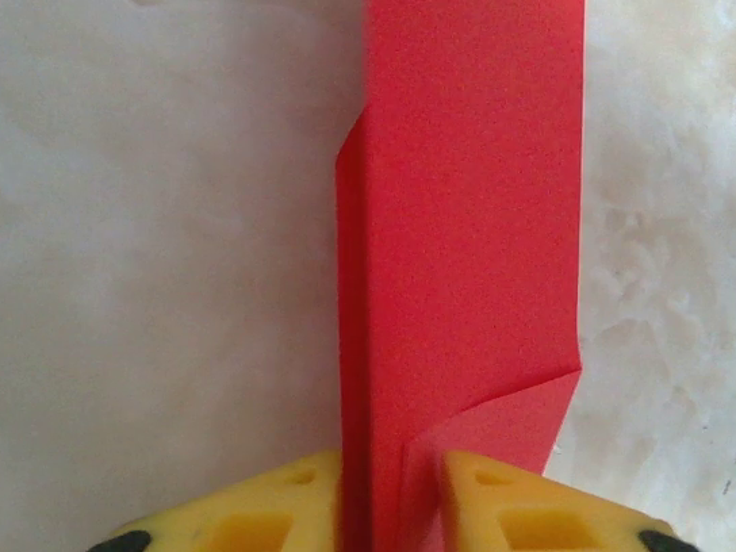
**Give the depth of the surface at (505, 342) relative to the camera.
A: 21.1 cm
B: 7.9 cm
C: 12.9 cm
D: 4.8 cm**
C

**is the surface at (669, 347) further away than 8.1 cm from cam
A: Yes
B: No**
A

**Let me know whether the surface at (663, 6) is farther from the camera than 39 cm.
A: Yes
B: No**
B

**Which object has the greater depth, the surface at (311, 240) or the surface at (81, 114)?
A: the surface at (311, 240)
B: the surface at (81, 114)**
A

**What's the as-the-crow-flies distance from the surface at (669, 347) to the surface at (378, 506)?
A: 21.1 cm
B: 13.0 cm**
B

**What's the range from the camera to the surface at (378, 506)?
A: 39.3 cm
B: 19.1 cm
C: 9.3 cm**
C

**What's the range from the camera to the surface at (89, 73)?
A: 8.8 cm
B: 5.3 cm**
A

